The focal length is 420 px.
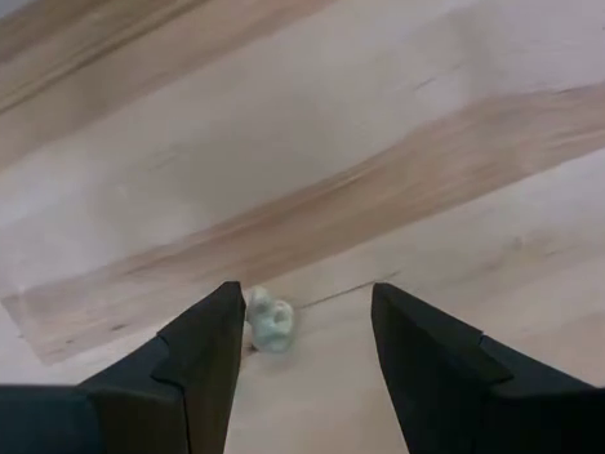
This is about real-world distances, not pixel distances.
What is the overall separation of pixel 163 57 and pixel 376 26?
4.8 cm

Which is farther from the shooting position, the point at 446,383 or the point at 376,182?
the point at 376,182

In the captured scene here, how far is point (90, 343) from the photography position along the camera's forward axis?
0.376 feet

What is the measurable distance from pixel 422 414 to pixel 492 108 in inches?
2.67

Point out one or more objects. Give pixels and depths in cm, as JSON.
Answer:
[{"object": "pale grey trinket", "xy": [272, 320], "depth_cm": 11.3}]

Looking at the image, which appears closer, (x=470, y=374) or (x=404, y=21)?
(x=470, y=374)

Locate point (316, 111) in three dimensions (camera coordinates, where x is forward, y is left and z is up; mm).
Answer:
(97, -3, 27)

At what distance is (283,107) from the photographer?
0.318ft

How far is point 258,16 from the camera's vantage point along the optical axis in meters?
0.09

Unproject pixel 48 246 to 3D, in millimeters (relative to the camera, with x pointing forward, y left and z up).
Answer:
(106, 68, -5)

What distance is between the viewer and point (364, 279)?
0.11m

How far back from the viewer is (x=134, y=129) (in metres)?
0.10

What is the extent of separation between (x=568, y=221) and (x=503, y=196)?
1.7 cm

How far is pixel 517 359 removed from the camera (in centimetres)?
6.8

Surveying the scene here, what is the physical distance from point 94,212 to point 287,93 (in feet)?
0.19

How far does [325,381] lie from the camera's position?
0.389ft

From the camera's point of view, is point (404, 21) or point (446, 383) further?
point (404, 21)

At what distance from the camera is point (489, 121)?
0.323 ft
